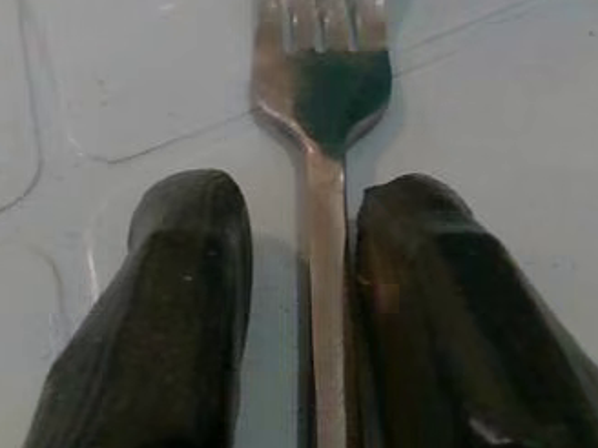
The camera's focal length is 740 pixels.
Q: How much distance separates the camera from point column 24, row 170?
A: Roughly 4.6 inches.
Q: What distance is there between point column 64, row 295 and point column 341, row 132?
A: Roughly 2.0 inches.
Q: Depth reading at point column 376, row 414?
A: Roughly 3.6 inches.
Q: Is the gap between the camera and point column 341, row 132 smaller than 3 inches? Reply YES or NO.
A: NO.
Q: How much is the distance from point column 157, row 403 to point column 119, row 308?
A: Roughly 0.6 inches.
Q: What is the depth value of point column 119, row 308?
A: Roughly 2.9 inches.
Q: Does point column 64, row 295 lie farther from the camera than point column 157, row 403? Reply YES or NO.
A: YES.
